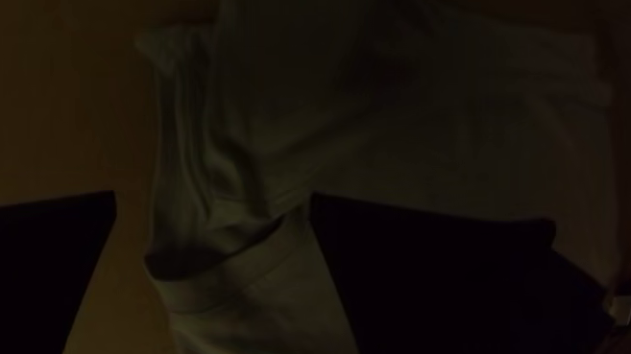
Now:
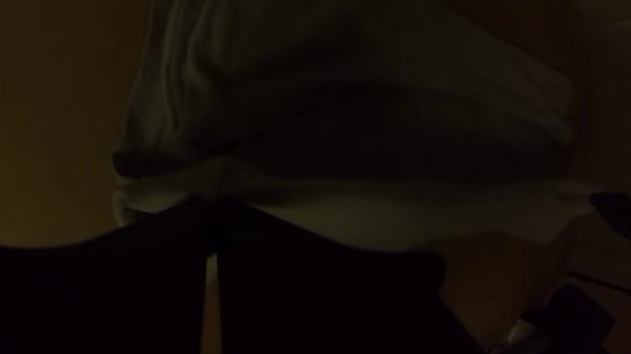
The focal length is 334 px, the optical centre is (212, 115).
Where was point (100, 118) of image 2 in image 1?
[124, 218]
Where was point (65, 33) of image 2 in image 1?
[74, 135]
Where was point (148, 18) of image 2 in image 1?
[156, 105]
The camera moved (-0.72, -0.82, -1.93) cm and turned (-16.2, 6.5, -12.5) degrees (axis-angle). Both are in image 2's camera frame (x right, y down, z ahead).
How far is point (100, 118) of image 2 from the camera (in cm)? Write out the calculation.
In image 1: (124, 218)
Lens distortion: too large to triangulate
Estimated depth ~ 20.1 cm
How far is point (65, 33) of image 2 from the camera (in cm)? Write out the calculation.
In image 1: (74, 135)
Lens distortion: too large to triangulate
Estimated depth ~ 19.7 cm
